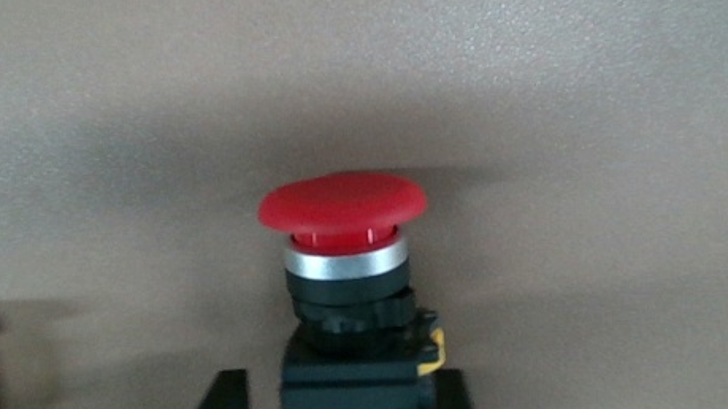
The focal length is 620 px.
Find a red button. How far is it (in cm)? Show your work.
Location: (349, 213)
Endpoints: (259, 214), (421, 214)
Span in pixels = 421 - 259 = 162 px
Actual span ~ 3.9 cm
Distance from the camera = focal length * actual span / span in pixels = 620 * 3.9 / 162 = 14.9 cm
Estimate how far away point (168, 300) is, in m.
0.174
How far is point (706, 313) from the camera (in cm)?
16.4
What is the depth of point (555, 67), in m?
0.157
